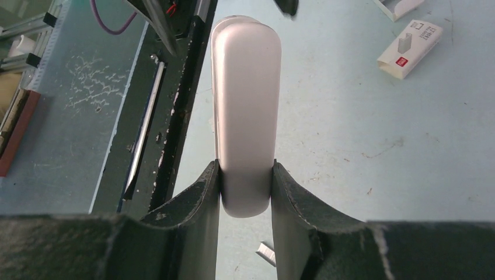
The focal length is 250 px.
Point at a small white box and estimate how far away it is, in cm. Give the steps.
Pixel: (419, 36)
Endpoints: (398, 36), (422, 58)
Apparent size = √((422 − 398)² + (58 − 36)²) = 33 px
Real size ≈ 3.2 cm
Depth = focal length × real size ÷ apparent size = 250 × 3.2 ÷ 33 = 24.2 cm
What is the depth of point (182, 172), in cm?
34.8
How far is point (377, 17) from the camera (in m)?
0.288
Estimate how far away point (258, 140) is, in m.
0.122
